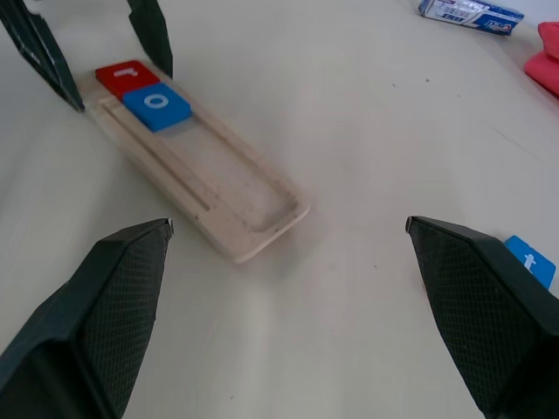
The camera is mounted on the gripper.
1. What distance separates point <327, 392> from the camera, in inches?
about 5.6 in
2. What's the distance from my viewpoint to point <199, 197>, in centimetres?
about 19.7 cm
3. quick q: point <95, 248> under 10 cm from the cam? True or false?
true
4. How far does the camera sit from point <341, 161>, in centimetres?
about 24.8 cm
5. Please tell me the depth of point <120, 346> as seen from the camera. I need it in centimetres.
about 6.7 cm
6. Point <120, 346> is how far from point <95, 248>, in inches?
about 0.8 in
